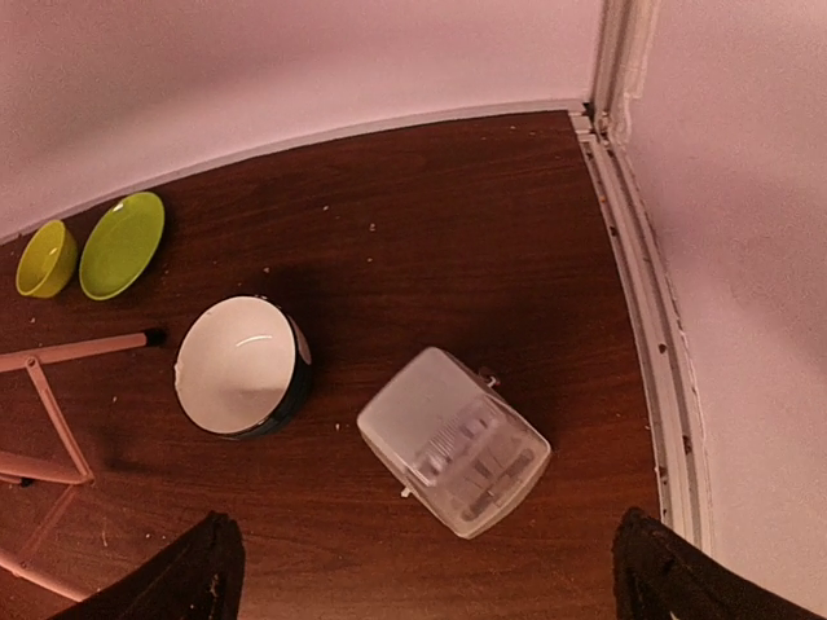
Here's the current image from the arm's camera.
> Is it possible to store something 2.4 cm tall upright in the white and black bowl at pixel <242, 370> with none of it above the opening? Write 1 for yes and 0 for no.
1
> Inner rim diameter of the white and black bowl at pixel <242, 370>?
10.4 cm
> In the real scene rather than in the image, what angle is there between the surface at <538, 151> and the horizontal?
0°
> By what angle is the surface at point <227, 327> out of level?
57°
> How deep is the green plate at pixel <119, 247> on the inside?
1.2 cm
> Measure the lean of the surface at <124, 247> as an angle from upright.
86°
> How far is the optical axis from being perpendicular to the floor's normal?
65°
